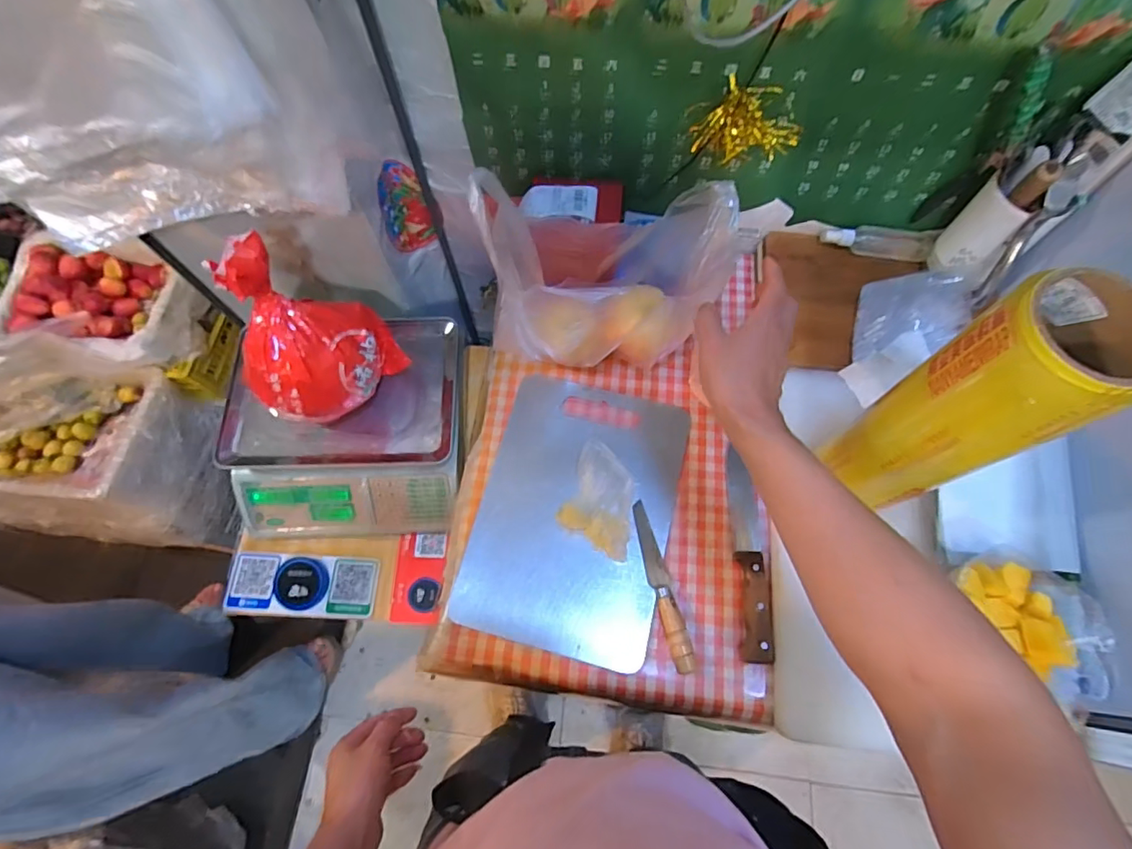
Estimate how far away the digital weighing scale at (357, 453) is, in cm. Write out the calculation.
Edges: (219, 435), (461, 435)
Actual size across the view ≈ 36.6 cm
Size in pixels = 461 - 219 = 242 px
Focal length ≈ 540 px
Depth = focal length * actual size / size in pixels = 540 * 36.6 / 242 = 81.7 cm
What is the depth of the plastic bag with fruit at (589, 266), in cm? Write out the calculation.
Edges: (485, 250), (741, 250)
Actual size across the view ≈ 29.3 cm
Size in pixels = 741 - 485 = 256 px
Depth = focal length * actual size / size in pixels = 540 * 29.3 / 256 = 61.8 cm
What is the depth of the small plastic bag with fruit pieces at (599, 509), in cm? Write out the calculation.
Edges: (605, 444), (569, 532)
Actual size across the view ≈ 11.7 cm
Size in pixels = sqrt((605 - 569)^2 + (532 - 444)^2) = 95 px
Depth = focal length * actual size / size in pixels = 540 * 11.7 / 95 = 66.5 cm
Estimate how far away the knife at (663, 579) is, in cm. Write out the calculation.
Edges: (637, 501), (688, 674)
Actual size across the view ≈ 21.3 cm
Size in pixels = sqrt((688 - 637)^2 + (674 - 501)^2) = 180 px
Depth = focal length * actual size / size in pixels = 540 * 21.3 / 180 = 63.9 cm
